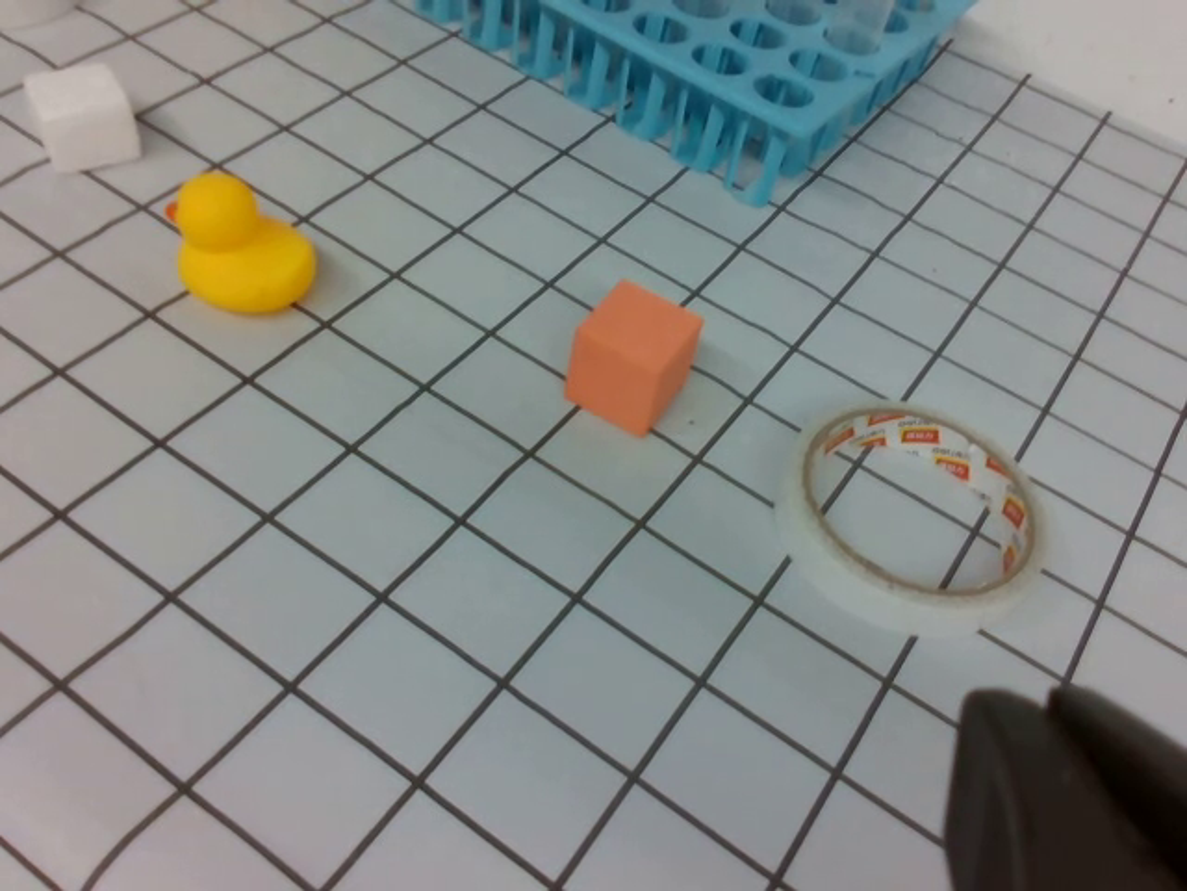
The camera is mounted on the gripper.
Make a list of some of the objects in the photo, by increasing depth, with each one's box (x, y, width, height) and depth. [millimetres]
- white tape roll: [775, 403, 271, 234]; 381 mm
- orange cube: [566, 280, 137, 156]; 398 mm
- yellow rubber duck: [167, 171, 150, 143]; 418 mm
- white cube: [24, 65, 117, 108]; 460 mm
- blue test tube rack: [417, 0, 559, 206]; 492 mm

